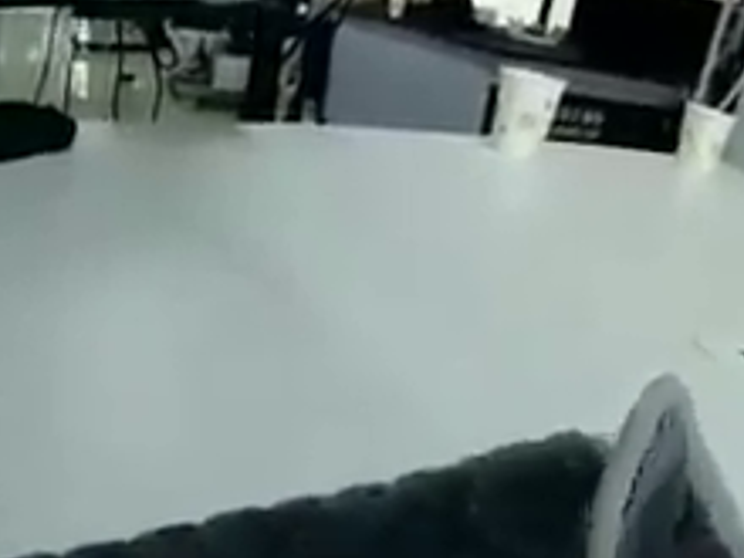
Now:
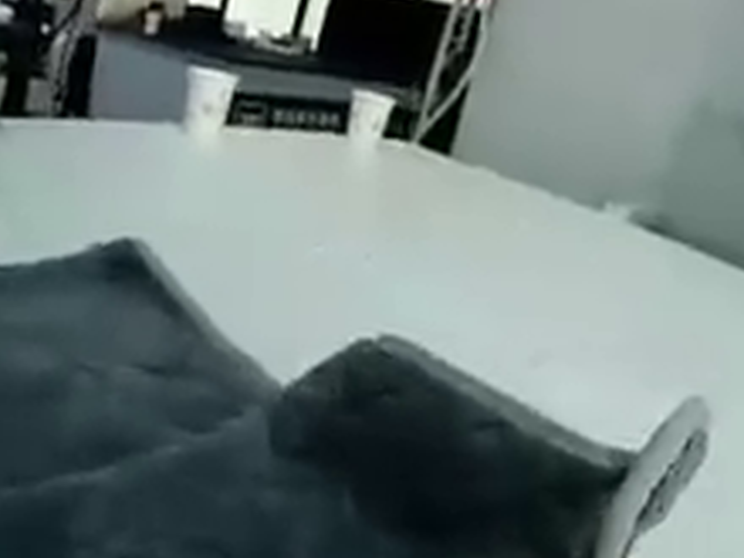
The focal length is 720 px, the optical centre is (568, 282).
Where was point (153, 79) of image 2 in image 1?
[406, 70]
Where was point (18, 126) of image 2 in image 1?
[265, 135]
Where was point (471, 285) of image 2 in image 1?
out of view
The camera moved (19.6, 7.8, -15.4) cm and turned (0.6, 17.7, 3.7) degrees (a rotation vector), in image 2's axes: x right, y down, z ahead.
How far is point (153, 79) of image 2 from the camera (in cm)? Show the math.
In image 1: (406, 70)
Lens distortion: too large to triangulate
Depth ≈ 220.5 cm
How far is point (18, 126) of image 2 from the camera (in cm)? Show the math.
In image 1: (265, 135)
Lens distortion: too large to triangulate
Depth ≈ 62.9 cm
